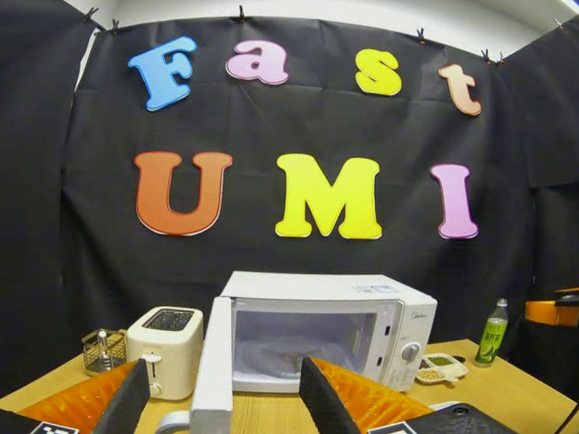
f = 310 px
Estimate how far from the lens the surface at (342,168) is. Measure in centimetres. Answer in JSON.
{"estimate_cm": 93.6}

From the camera, how far is the surface at (209,62) in centimetres? Answer in JSON.
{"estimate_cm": 90.8}

Which is the far one, the surface at (19,298) or the surface at (336,37)? Answer in JSON.
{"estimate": "surface at (336,37)"}

What's the camera depth reading for the surface at (360,134) in centimetres? Answer in JSON.
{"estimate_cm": 95.7}

From where this photo was taken, how far away is the surface at (20,160) in centimetres? Answer in JSON.
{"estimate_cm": 56.6}

Need depth of the surface at (260,196) from the camera. Measure in centimetres. Answer in JSON.
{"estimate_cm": 89.6}

